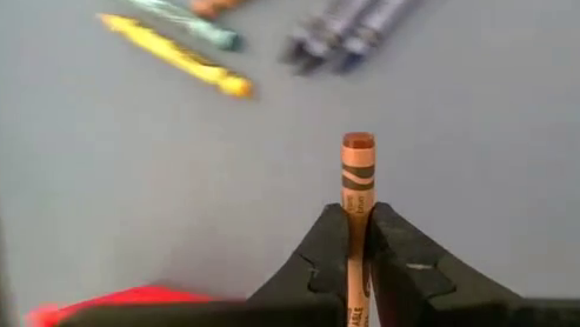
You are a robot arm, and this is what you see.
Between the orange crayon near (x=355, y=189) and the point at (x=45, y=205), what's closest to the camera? the orange crayon near (x=355, y=189)
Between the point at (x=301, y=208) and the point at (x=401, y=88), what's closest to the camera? the point at (x=401, y=88)
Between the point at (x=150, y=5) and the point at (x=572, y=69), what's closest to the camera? the point at (x=572, y=69)
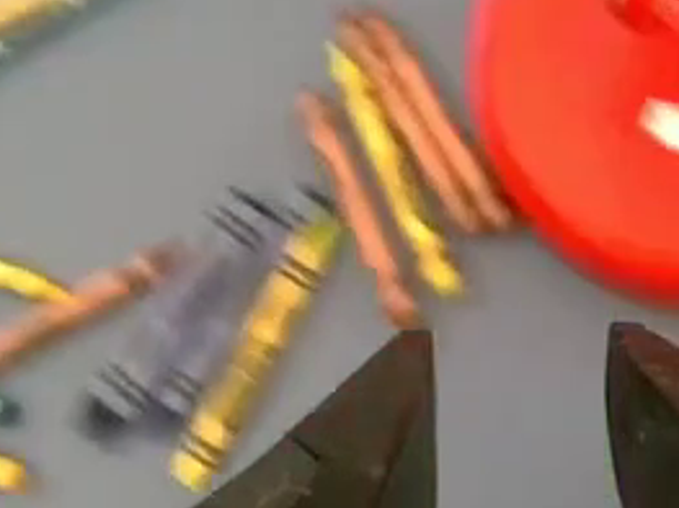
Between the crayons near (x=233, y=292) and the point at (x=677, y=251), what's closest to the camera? the point at (x=677, y=251)
